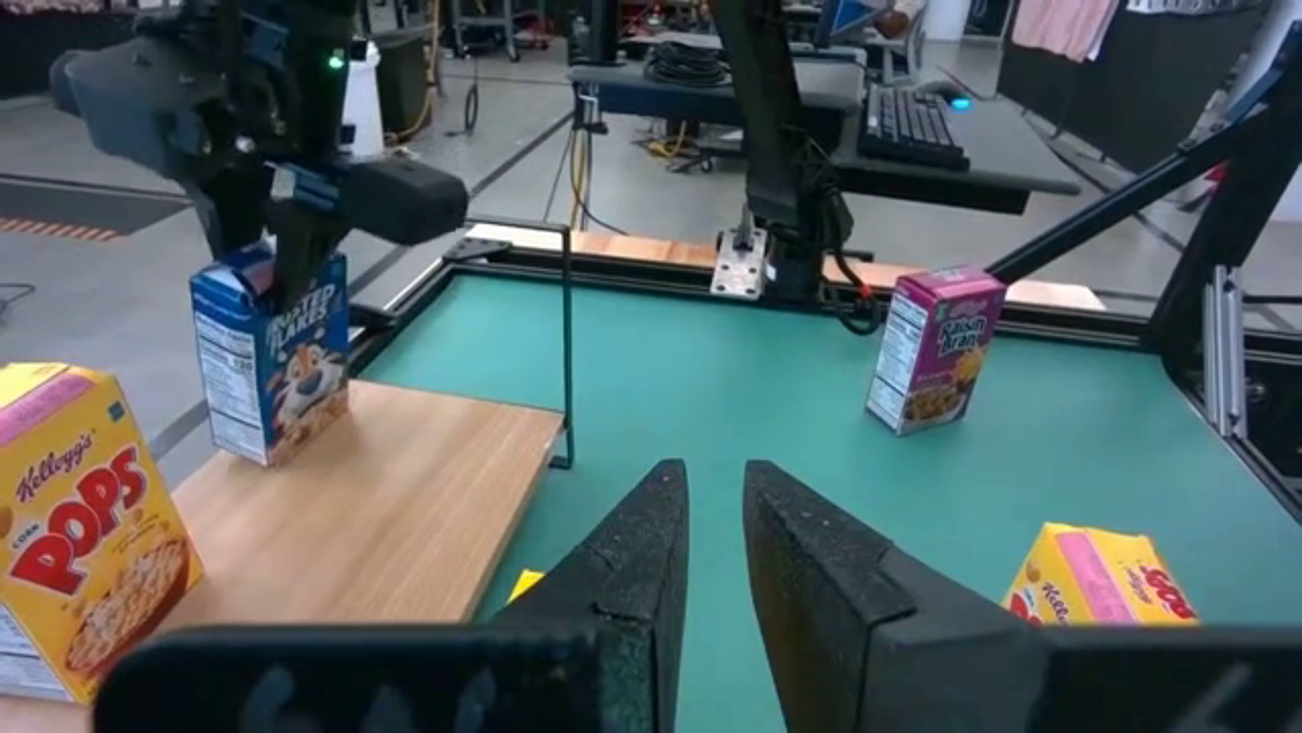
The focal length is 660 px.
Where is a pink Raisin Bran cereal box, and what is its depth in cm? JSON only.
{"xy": [947, 302], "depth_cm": 46.8}
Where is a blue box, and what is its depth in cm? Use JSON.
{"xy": [273, 357], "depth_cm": 36.5}
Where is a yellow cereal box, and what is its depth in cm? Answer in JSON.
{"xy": [102, 567], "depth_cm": 27.1}
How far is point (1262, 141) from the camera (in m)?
0.527
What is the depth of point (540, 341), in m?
0.613
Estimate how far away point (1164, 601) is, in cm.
24.1
